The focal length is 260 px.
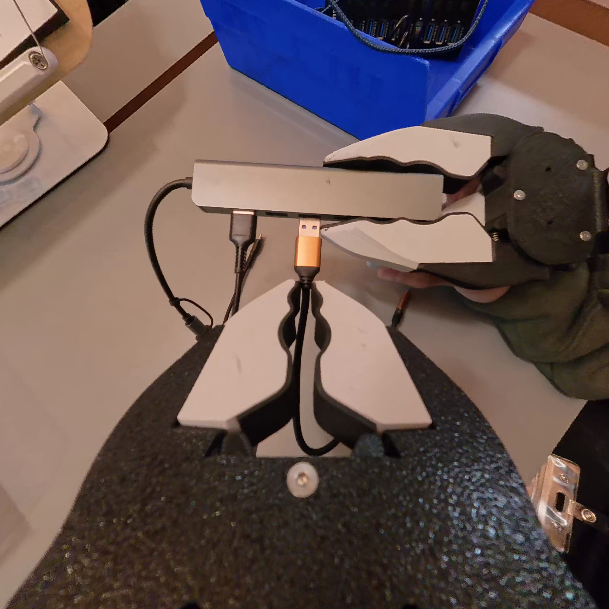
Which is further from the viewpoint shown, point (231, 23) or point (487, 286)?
point (231, 23)

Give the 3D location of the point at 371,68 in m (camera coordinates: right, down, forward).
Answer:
(0.056, -0.198, 0.214)

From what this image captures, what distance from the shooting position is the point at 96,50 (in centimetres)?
36.6

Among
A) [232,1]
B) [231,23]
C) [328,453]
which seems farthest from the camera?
[231,23]

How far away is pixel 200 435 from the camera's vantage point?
0.060 m

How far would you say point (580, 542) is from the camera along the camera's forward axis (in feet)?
0.706

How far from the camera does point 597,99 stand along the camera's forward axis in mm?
283

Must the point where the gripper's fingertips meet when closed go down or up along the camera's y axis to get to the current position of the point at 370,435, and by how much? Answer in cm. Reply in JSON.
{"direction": "down", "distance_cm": 4.1}

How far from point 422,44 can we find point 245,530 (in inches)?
17.83

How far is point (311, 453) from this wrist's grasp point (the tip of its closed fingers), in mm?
153

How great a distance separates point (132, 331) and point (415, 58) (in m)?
0.341

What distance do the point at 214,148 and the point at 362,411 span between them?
35.0 centimetres

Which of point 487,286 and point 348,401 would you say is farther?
point 487,286

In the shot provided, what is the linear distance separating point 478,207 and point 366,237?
0.077 metres

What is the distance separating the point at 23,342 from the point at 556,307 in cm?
47.7

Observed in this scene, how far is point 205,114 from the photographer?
0.324 meters

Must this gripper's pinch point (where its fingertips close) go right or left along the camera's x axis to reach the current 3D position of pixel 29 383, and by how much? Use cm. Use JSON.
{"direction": "left", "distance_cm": 27.7}

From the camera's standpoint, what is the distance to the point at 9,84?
21.1cm

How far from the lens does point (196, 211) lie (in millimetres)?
292

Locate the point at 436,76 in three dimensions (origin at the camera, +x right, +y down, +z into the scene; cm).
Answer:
(15.9, -27.4, 30.7)

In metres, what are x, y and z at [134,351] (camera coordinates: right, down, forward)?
(-0.171, 0.048, 0.258)

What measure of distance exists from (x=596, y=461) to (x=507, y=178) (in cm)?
28.2

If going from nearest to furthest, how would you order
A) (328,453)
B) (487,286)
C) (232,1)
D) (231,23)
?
(487,286), (328,453), (232,1), (231,23)

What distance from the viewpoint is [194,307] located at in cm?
26.5

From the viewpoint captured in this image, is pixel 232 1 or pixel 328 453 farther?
pixel 232 1

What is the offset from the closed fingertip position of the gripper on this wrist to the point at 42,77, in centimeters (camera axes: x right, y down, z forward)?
(-22.8, -18.8, 8.0)

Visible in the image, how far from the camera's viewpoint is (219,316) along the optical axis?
26.1 cm
